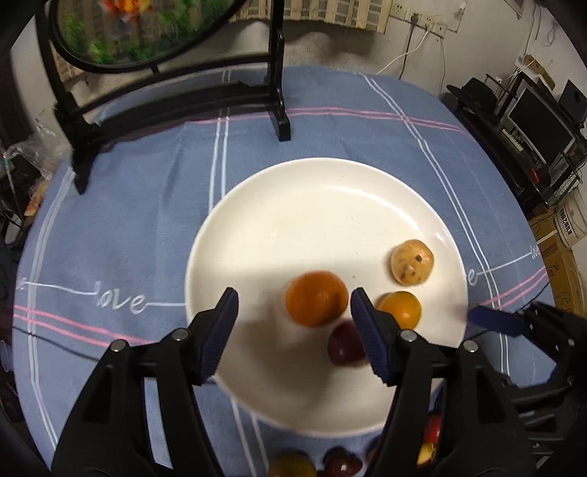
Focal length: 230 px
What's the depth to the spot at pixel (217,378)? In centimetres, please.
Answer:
About 12.4 centimetres.
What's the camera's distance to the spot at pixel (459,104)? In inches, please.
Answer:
Around 30.4 inches.
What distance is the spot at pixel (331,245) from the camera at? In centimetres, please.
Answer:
Somewhere near 21.1 centimetres.
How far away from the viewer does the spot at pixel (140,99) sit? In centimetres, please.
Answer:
Maybe 34.3 centimetres.
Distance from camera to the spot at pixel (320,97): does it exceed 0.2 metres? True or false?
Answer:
True
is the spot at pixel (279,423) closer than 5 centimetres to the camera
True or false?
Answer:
False
